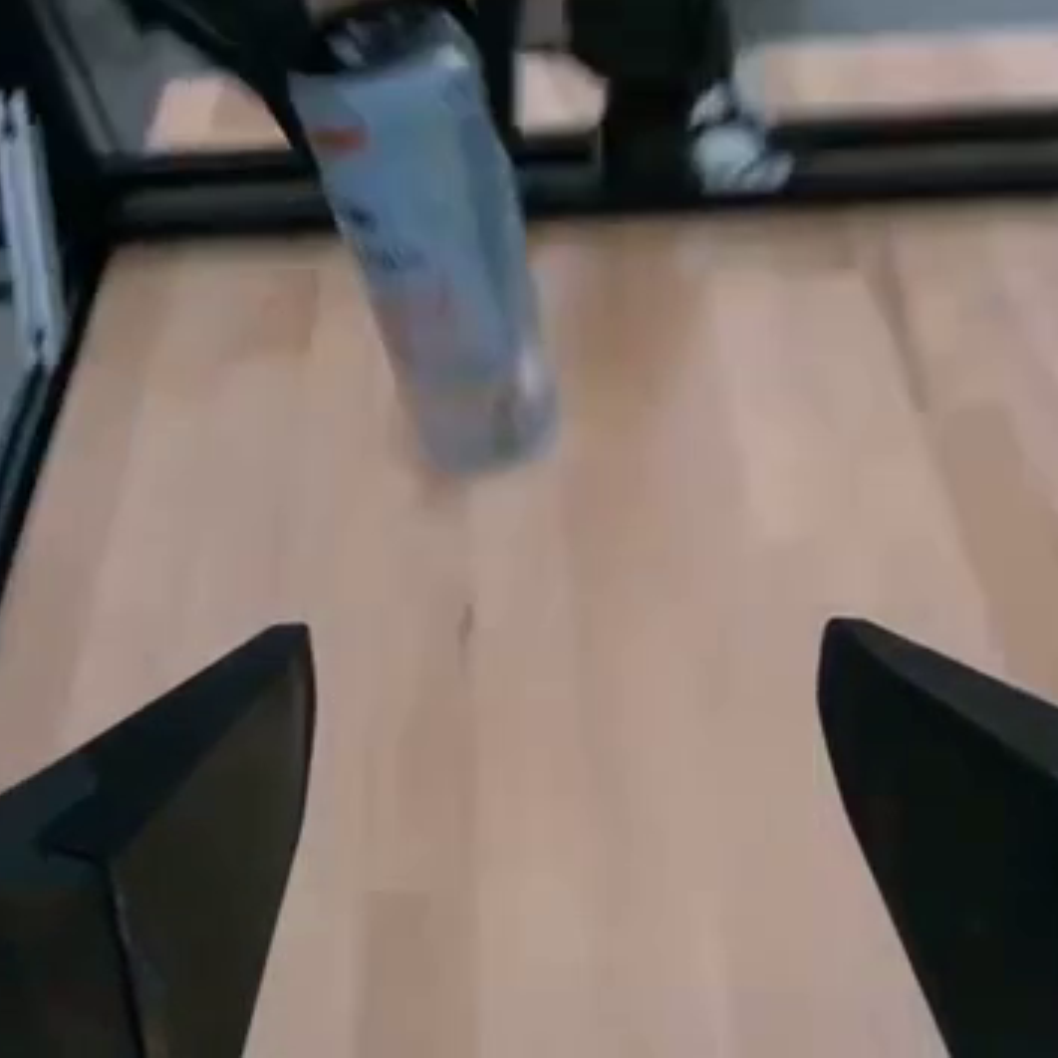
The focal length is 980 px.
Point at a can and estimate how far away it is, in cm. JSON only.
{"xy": [390, 97], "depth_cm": 25.5}
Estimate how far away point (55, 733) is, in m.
0.438
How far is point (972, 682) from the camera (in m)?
0.087
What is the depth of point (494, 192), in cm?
28.7
